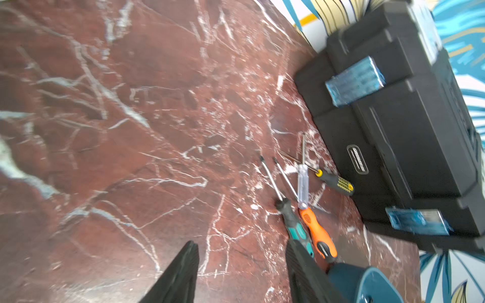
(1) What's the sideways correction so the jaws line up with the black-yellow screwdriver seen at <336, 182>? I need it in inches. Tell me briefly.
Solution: Just about 7 in to the right.
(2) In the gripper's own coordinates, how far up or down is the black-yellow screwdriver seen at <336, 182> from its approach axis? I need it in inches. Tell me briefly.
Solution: You'd move 5 in down.
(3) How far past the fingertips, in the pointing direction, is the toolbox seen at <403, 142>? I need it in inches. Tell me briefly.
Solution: 7 in along the approach axis.
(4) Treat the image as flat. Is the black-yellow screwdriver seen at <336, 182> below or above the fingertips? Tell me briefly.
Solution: In the image, the black-yellow screwdriver seen at <336, 182> is above the fingertips.
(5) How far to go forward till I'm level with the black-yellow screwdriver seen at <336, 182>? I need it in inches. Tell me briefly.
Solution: Roughly 8 in ahead of the tips.
